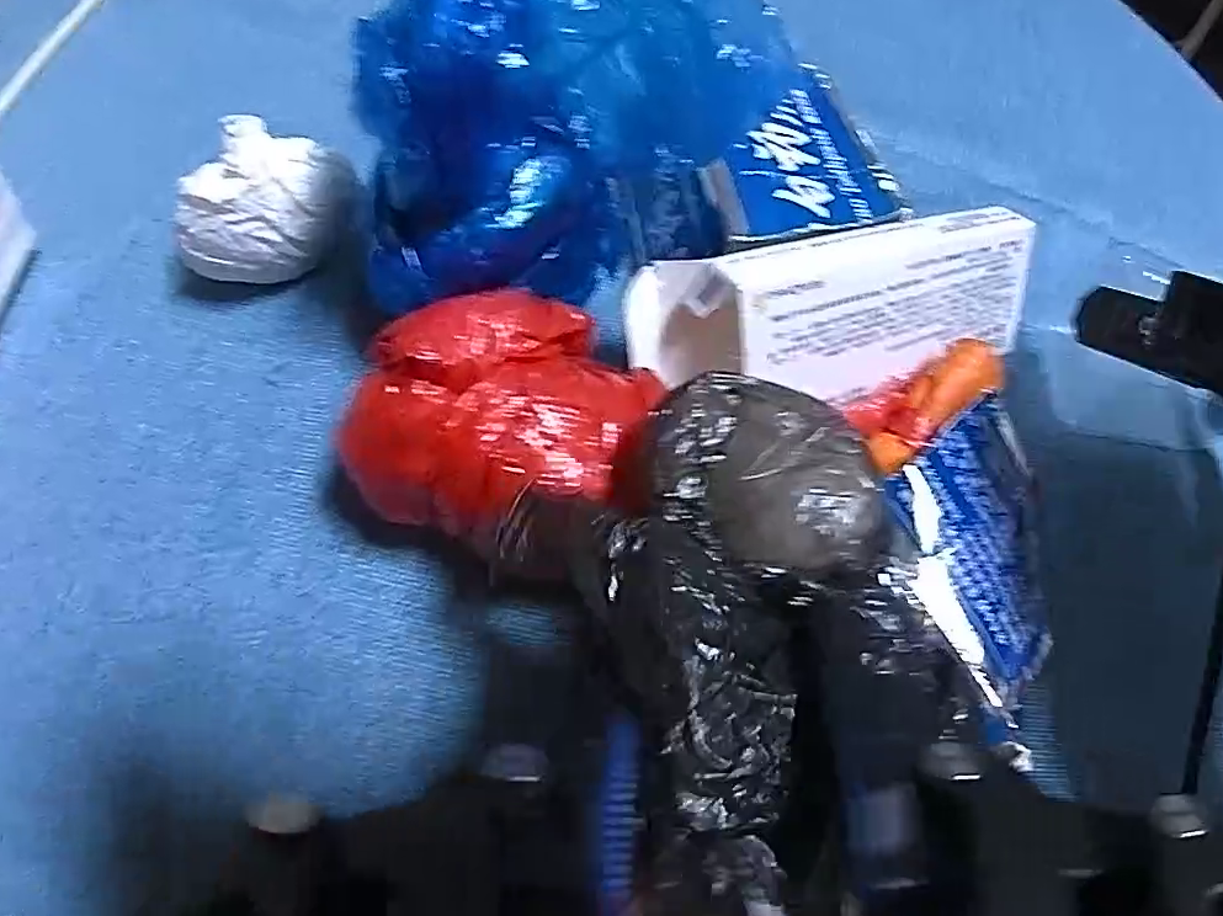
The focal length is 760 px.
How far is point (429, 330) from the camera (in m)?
0.141
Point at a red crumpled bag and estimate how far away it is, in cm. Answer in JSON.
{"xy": [477, 408], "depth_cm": 14.1}
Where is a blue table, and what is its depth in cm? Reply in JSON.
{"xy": [144, 654], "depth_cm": 12.9}
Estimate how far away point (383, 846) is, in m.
0.064
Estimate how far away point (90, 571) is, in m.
0.133
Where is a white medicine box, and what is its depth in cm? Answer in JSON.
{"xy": [871, 297], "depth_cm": 16.9}
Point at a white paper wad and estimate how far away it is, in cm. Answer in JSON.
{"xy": [255, 198], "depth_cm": 16.6}
